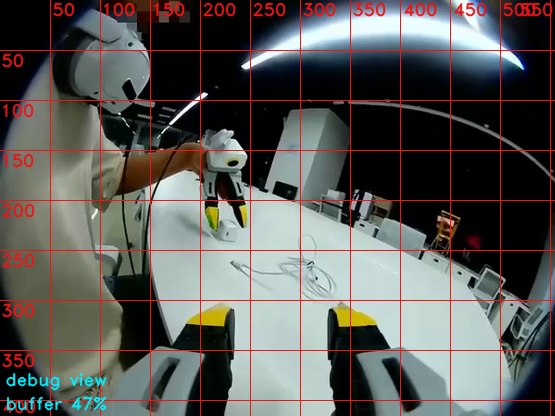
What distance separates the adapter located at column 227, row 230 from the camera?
361 mm

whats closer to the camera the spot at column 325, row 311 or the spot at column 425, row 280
the spot at column 325, row 311

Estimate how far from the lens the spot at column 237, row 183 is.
413 mm

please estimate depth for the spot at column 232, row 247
345 mm

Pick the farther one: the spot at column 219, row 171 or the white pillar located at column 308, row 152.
the white pillar located at column 308, row 152

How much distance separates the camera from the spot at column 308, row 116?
2972 mm

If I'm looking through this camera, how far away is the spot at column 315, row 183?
3153 mm

